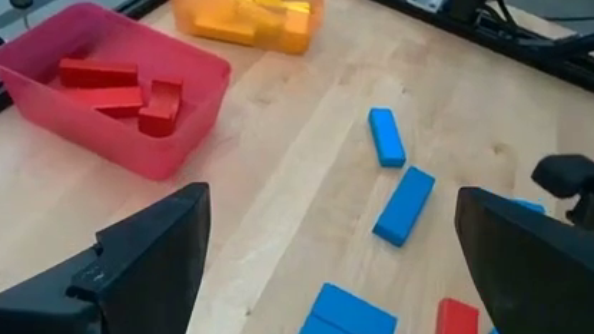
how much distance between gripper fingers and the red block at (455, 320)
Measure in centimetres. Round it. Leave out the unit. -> 32
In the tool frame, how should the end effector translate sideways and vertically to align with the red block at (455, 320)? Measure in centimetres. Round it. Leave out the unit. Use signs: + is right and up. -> [12, -22]
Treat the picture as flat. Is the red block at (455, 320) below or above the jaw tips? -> below
